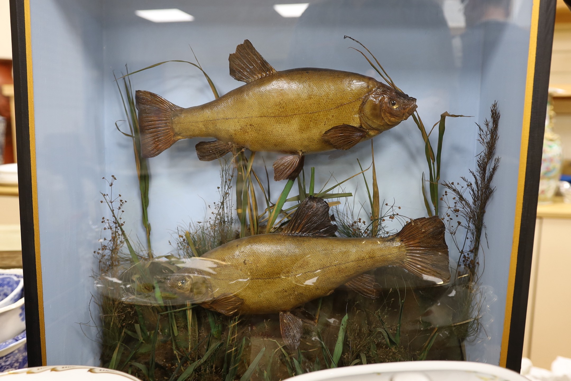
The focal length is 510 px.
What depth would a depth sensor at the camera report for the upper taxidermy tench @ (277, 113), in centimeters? 85.9
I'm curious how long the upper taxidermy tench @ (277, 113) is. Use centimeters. 46.5
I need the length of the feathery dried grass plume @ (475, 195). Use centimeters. 29.7
